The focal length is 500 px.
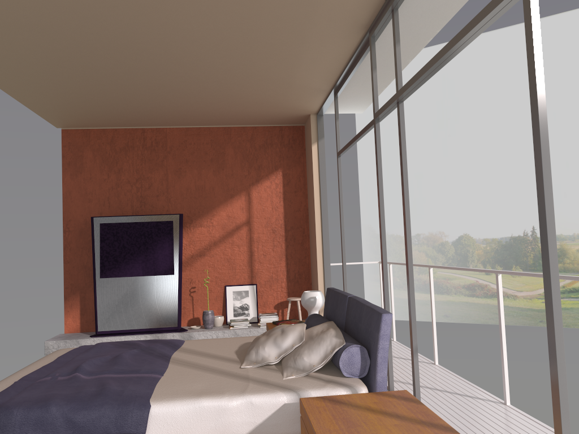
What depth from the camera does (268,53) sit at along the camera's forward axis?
473 cm

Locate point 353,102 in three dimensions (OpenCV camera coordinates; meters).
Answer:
(0.82, -1.48, 6.47)

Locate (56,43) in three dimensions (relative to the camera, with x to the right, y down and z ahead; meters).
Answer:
(-2.00, -1.49, 4.30)

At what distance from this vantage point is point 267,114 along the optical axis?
6.89 metres

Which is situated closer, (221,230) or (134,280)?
(134,280)

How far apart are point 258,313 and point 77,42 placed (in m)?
4.28

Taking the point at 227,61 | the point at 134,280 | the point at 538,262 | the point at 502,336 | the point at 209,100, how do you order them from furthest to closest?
the point at 538,262 > the point at 134,280 > the point at 209,100 > the point at 227,61 > the point at 502,336

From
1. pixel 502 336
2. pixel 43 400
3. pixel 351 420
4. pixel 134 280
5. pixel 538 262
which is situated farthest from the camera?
pixel 538 262

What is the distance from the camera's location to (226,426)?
8.45 feet

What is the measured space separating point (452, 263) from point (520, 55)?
9.34 m

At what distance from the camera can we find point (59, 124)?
22.6ft

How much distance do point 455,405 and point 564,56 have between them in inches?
817

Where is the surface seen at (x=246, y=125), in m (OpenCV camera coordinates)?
(-0.63, -1.36, 7.41)

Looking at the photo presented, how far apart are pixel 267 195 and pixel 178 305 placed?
6.60ft

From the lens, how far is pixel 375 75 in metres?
4.24

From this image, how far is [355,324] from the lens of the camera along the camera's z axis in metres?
3.30

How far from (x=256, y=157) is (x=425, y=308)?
1782 centimetres

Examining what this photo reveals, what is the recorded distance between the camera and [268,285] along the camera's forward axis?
7.30m

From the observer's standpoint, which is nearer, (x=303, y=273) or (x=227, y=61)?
(x=227, y=61)

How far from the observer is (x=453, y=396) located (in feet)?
13.2

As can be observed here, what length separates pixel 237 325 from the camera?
6703 millimetres

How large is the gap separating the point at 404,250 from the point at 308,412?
22.1m
